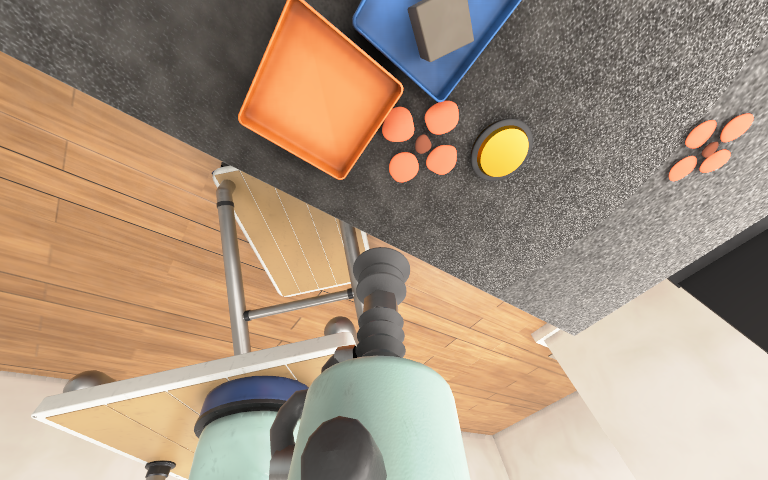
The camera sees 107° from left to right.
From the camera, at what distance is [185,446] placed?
532mm

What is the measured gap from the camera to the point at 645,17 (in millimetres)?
418

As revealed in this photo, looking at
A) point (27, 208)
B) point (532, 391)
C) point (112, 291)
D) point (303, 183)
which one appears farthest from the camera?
point (532, 391)

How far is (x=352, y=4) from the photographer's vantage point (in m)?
0.360

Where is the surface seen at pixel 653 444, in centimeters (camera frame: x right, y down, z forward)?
(154.0, 116.9, 162.7)

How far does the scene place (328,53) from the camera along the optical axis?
36.0 cm

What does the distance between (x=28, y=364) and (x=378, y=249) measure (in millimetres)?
2786

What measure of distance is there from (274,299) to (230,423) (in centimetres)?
139.3

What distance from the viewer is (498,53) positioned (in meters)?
0.418

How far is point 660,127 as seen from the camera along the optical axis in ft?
1.751

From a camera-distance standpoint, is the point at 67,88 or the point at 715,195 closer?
the point at 715,195

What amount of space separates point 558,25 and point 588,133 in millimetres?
201

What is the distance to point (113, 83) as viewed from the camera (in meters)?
0.373

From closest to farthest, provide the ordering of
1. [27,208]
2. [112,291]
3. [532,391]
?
[27,208]
[112,291]
[532,391]

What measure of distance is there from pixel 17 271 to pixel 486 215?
2079 millimetres

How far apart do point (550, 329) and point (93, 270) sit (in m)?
2.952

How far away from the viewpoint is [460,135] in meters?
0.485

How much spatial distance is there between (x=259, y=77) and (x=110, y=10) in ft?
0.572

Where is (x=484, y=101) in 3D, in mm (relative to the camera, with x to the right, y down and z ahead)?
(161, -222, 457)

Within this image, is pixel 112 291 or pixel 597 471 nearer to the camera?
pixel 112 291

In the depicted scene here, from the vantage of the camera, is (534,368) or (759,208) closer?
(759,208)

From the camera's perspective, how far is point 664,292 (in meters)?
1.851

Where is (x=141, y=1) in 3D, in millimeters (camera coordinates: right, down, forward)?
(-281, -277, 330)
